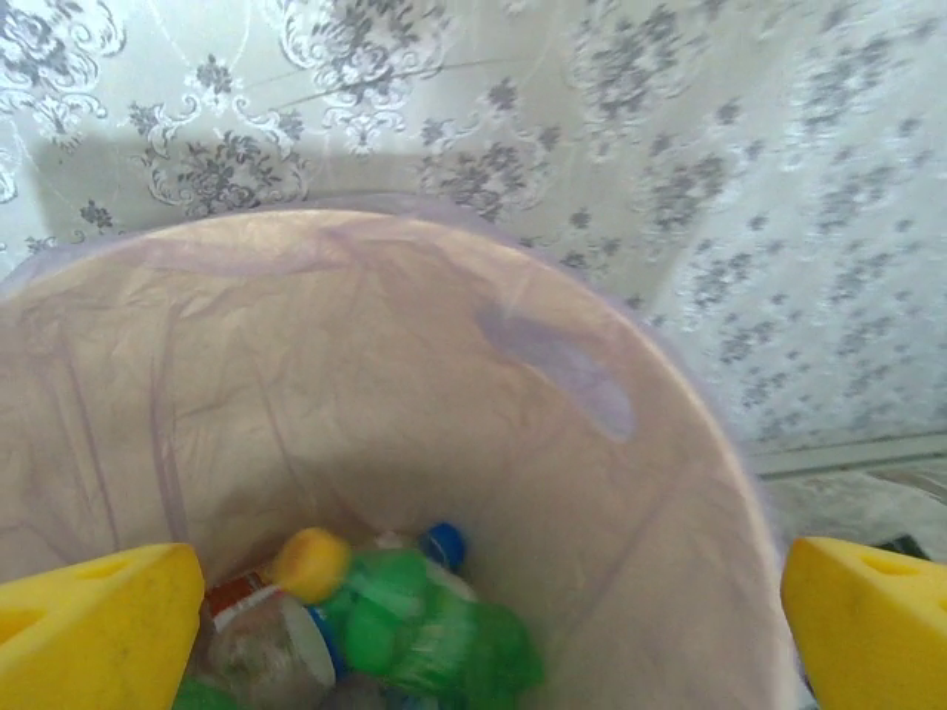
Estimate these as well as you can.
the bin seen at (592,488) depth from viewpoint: 26 centimetres.
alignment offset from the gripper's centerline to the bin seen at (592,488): 5 centimetres to the right, then 9 centimetres down.
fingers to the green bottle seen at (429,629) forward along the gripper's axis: 14 centimetres.
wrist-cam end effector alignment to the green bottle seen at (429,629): 3 centimetres to the left, then 19 centimetres down.
